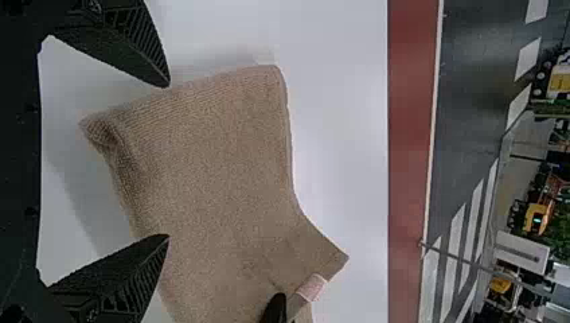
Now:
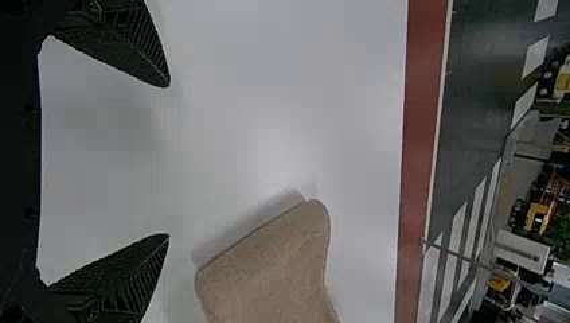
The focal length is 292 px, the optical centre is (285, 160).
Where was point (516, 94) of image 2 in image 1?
[511, 96]
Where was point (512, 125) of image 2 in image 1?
[508, 126]
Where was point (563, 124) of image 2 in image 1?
[559, 124]
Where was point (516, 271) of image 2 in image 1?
[517, 272]
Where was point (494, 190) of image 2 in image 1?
[491, 191]
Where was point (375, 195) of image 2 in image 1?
[362, 197]
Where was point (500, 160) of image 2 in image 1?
[497, 161]
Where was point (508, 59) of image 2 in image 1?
[501, 61]
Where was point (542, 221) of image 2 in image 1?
[541, 221]
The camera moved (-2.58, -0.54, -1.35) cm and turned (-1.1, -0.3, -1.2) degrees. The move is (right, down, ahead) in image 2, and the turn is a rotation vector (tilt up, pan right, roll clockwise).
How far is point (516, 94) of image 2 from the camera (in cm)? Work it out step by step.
Match in image 1: (511, 96)
Lens distortion: small
Without the rotation = (511, 96) rotated by (1.1, 0.3, 1.2) degrees = (516, 95)
Shift in y = 95 - 94 = 1 px, too small to triangulate
Depth ≈ 503.5 cm
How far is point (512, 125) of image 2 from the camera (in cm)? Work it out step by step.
Match in image 1: (508, 126)
Lens distortion: small
Without the rotation = (508, 126) rotated by (1.1, 0.3, 1.2) degrees = (512, 125)
Shift in x = 512 - 512 = 0 px, too small to triangulate
Depth ≈ 538.4 cm
